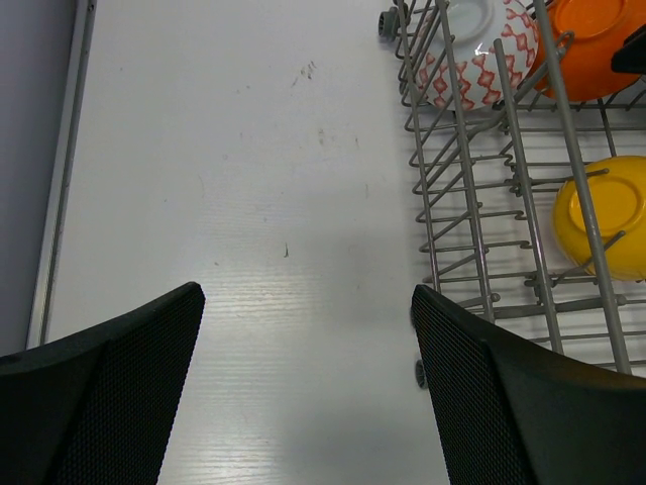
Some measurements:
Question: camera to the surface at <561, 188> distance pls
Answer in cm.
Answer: 35.7 centimeters.

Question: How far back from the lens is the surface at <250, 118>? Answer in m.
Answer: 0.434 meters.

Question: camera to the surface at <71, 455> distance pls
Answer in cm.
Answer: 7.5 centimeters.

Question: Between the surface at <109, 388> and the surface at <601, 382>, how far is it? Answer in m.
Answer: 0.095 meters.

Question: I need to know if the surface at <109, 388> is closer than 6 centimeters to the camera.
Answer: No.

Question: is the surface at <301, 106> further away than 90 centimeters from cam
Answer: No.

